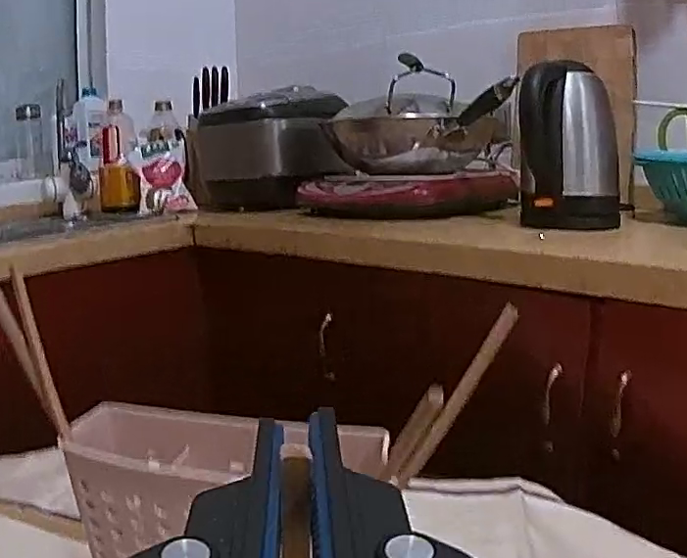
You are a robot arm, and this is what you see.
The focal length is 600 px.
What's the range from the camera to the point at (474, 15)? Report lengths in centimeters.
122.2 cm
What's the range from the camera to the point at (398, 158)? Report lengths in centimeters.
98.9 cm
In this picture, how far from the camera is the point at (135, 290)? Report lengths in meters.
0.987 m
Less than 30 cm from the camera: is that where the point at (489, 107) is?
No
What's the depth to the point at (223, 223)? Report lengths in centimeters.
101.5 cm
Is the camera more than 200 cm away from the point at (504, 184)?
No
